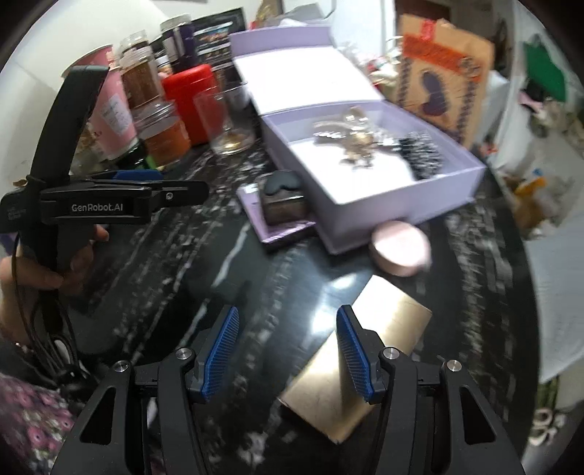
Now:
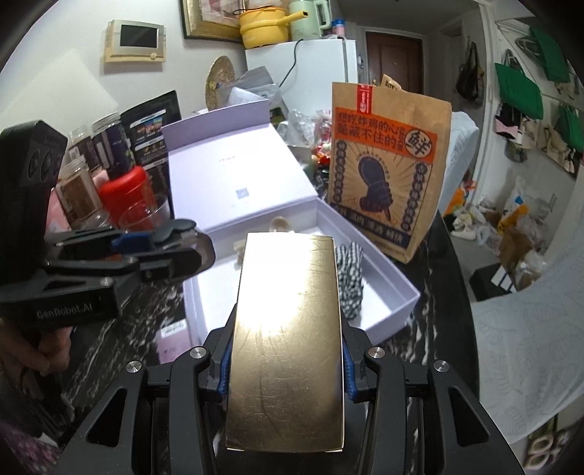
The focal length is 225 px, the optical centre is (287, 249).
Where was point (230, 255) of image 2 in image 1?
[308, 137]
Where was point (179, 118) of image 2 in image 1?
[245, 30]
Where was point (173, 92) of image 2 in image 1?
[240, 9]
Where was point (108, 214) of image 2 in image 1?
[170, 102]
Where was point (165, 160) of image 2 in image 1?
[229, 64]
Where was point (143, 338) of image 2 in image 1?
[215, 204]
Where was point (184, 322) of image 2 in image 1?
hidden
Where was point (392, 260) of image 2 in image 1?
hidden
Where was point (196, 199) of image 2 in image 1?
[274, 88]
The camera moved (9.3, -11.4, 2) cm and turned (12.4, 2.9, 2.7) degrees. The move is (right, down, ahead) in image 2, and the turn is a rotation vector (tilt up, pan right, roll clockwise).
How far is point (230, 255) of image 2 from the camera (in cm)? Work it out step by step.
In image 1: (308, 137)
Lens distortion: too large to triangulate
Estimated depth ≈ 34.4 cm
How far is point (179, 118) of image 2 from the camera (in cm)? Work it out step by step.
In image 1: (245, 30)
Lens distortion: too large to triangulate
Estimated depth ≈ 35.5 cm
